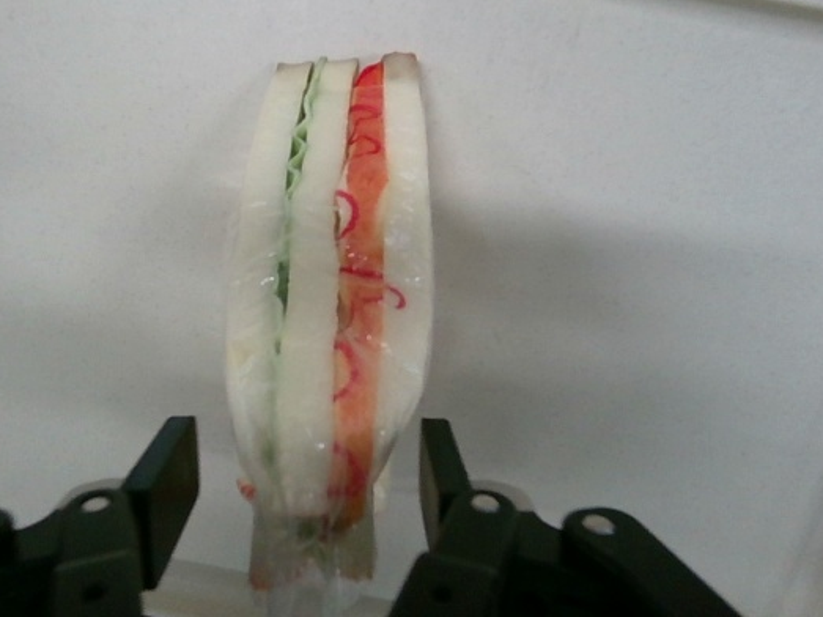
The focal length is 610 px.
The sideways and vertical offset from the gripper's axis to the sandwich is 1 cm right and 4 cm up.
